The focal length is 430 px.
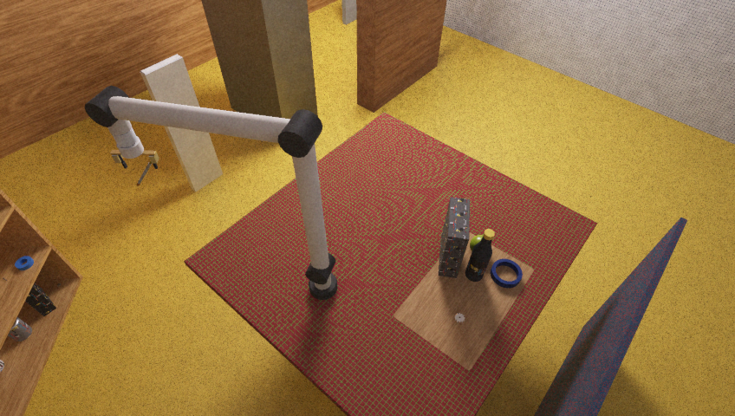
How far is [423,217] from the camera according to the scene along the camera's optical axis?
5.294ft

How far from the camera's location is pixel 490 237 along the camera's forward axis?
1.272 meters

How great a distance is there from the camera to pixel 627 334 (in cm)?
113.5

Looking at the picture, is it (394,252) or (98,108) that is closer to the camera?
(98,108)

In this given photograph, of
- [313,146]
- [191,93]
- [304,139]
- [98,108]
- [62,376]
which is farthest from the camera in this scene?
[191,93]

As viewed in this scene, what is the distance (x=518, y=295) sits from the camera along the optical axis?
1408mm

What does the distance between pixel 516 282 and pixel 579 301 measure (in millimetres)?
898

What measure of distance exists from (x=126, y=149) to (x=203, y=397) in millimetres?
1142

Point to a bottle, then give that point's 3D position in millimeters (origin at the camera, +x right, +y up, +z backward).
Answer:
(480,257), at (350, -154, -1334)

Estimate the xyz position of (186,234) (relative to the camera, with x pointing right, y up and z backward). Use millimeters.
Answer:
(-975, -143, -2329)

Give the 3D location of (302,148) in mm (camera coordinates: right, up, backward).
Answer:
(-134, 124, -899)

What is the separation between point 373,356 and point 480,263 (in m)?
0.437

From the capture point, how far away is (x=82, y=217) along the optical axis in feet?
7.870

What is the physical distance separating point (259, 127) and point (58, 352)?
1.704 metres

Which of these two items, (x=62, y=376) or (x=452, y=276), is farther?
(x=62, y=376)

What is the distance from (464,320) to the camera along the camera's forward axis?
1.340 meters

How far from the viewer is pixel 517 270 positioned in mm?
1443

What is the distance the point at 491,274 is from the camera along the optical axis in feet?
4.760

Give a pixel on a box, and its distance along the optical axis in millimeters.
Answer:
[454,237], 1282 millimeters
